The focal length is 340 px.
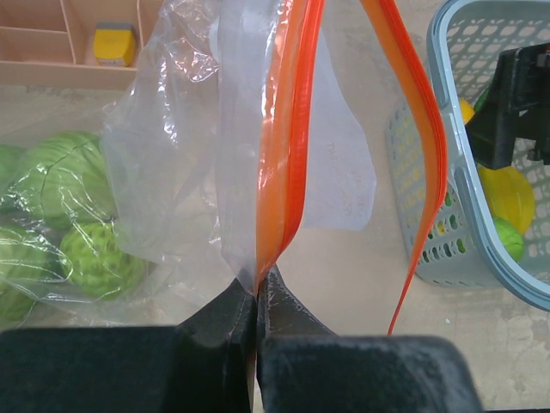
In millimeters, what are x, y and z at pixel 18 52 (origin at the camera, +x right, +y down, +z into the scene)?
(-313, -189, 397)

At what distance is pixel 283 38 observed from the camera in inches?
2.61

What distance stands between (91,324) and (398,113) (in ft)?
1.445

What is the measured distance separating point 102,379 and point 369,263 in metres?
0.401

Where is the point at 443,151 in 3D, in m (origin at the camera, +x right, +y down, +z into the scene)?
(0.071, -0.025, 0.144)

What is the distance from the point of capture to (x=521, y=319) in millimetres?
409

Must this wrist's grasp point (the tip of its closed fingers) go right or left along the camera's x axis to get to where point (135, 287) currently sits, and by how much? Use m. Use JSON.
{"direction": "left", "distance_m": 0.135}

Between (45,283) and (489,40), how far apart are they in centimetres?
48.6

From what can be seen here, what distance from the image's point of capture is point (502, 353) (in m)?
0.395

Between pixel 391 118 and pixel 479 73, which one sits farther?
pixel 391 118

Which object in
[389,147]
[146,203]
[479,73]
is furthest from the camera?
[389,147]

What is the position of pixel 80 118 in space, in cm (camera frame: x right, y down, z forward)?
(-25.2, -11.5, 41.8)

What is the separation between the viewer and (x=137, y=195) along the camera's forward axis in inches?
8.07

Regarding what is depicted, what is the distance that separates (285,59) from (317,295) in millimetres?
351

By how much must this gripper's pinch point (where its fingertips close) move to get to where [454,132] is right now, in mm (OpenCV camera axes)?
(156, -89, 132)

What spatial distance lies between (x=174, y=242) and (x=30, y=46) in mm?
353

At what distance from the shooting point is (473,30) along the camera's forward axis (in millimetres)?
322

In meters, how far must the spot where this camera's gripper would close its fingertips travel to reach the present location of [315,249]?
0.263

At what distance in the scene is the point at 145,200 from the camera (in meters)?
0.207

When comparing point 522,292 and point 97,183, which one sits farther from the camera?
point 97,183

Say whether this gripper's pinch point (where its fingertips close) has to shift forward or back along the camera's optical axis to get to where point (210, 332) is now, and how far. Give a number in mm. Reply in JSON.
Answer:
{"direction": "back", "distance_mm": 76}

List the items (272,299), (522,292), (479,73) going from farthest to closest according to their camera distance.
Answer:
(479,73) > (522,292) > (272,299)

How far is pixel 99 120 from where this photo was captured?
1.379 ft

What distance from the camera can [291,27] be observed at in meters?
0.066

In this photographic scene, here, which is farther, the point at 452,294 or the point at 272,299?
the point at 452,294

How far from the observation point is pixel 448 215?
12.37 inches

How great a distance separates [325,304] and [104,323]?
24.4cm
